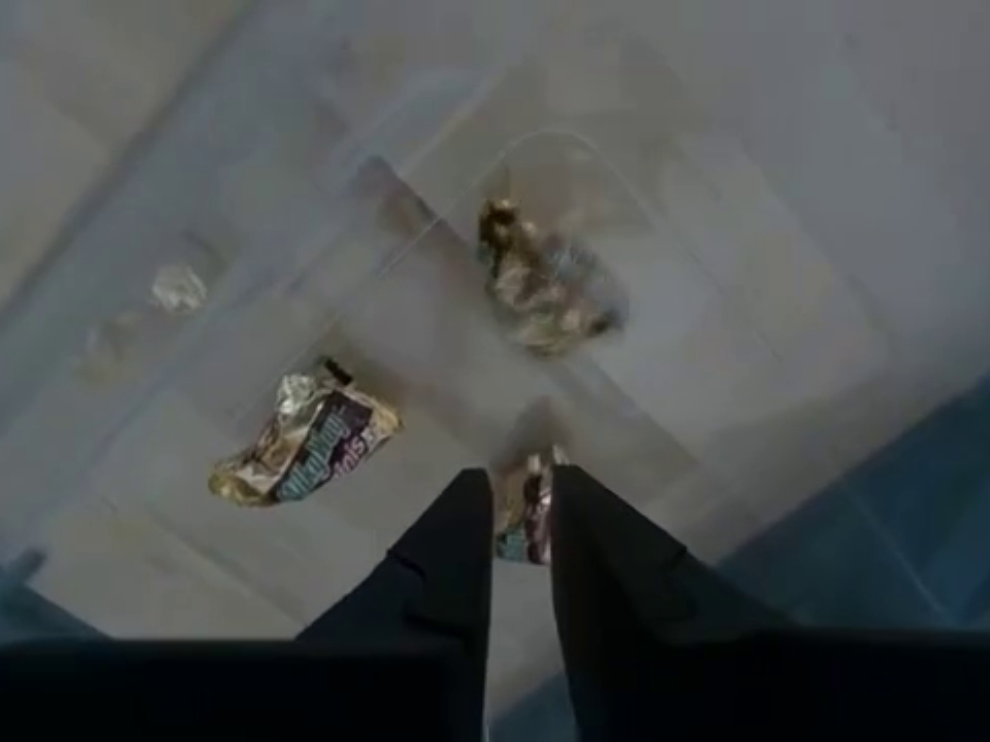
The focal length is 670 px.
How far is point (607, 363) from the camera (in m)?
0.190
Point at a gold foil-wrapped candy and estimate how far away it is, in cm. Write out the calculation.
Pixel: (555, 297)
Edges: (512, 203), (578, 345)
Span in the image = √((578 − 512)² + (345 − 203)²) = 157 px
Physical span ≈ 4.3 cm
Distance from the camera = focal length × physical span / span in the image = 670 × 4.3 / 157 = 18.4 cm
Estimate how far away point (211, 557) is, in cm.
22.4
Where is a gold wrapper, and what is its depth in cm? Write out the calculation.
Pixel: (331, 425)
Edges: (262, 505), (354, 386)
Span in the image = √((354 − 262)² + (505 − 386)²) = 150 px
Physical span ≈ 4.2 cm
Distance from the camera = focal length × physical span / span in the image = 670 × 4.2 / 150 = 18.8 cm
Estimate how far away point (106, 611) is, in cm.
23.6
